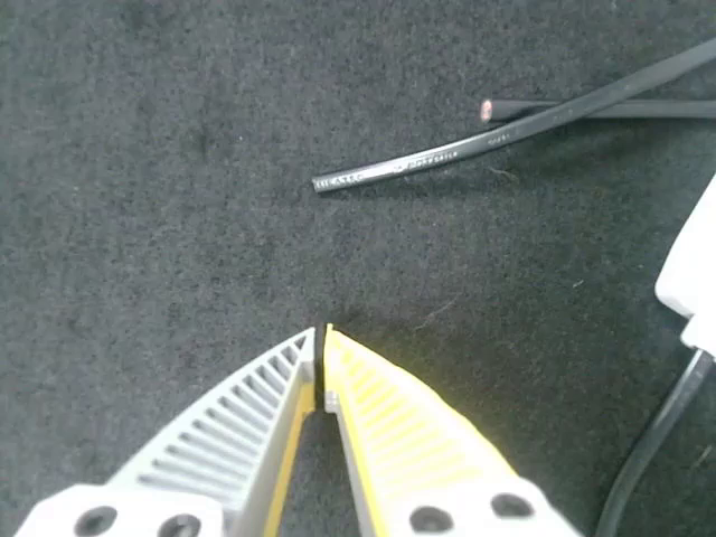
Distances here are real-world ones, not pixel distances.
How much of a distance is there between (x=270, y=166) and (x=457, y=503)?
0.314 ft

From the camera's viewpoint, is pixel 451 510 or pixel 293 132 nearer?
pixel 451 510

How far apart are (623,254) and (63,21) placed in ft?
0.54

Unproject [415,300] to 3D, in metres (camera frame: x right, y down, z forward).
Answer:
(0.018, 0.010, 0.134)

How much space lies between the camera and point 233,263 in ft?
0.44

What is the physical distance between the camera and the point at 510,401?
13.2 cm

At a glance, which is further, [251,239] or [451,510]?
[251,239]

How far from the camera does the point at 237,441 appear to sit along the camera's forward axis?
8.8 centimetres

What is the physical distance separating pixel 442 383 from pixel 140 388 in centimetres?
7.8

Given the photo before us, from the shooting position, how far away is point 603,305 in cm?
13.4

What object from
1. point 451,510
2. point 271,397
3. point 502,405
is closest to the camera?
point 451,510

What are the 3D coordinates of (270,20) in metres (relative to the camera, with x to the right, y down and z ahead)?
(-0.021, -0.066, 0.140)

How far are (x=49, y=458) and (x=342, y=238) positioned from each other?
0.10 m

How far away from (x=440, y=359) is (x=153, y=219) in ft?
0.28

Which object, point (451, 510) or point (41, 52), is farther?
point (41, 52)

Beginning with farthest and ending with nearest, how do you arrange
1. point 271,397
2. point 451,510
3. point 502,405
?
point 502,405, point 271,397, point 451,510

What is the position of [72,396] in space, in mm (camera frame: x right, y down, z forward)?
(-71, 35, 133)

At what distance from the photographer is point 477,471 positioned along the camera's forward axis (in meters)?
0.08

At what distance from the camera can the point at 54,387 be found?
133 mm

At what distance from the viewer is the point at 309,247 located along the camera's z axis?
0.444ft

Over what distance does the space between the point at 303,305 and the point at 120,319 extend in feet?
0.16

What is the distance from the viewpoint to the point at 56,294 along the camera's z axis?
135 mm

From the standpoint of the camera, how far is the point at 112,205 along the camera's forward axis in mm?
137
